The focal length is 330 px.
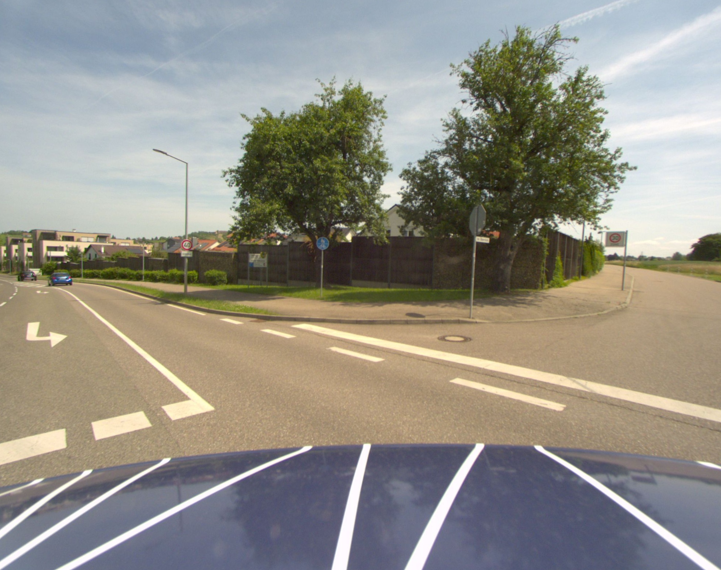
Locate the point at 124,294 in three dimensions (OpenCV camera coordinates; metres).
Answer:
(-16.89, 0.63, 24.25)

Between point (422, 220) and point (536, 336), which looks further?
point (422, 220)

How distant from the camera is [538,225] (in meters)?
16.3

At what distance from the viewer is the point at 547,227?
1598cm

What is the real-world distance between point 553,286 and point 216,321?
17.2 meters

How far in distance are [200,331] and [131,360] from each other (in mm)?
3285

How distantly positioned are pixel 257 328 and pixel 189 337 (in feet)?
6.56

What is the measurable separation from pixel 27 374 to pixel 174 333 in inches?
150

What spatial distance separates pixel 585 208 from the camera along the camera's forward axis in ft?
38.1

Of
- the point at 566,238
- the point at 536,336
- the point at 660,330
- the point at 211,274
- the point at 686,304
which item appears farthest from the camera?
the point at 211,274

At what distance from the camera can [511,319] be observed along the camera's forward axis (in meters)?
11.0

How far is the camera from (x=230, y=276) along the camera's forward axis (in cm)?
2976

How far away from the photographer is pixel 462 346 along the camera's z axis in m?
7.85

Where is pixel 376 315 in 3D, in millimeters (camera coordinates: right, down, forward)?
(547, 1012, 11206)

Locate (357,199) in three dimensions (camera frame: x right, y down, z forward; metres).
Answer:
(-0.14, -4.69, 18.18)

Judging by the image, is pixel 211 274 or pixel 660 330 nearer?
pixel 660 330

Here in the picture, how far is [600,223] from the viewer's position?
531 inches

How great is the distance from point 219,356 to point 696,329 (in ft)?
43.5

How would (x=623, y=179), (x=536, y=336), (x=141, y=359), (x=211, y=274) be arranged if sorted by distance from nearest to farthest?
1. (x=141, y=359)
2. (x=536, y=336)
3. (x=623, y=179)
4. (x=211, y=274)

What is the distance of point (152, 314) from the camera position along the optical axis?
13.6m

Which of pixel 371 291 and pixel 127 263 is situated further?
pixel 127 263

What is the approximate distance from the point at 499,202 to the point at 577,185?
2808 mm

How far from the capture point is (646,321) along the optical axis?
11106 mm
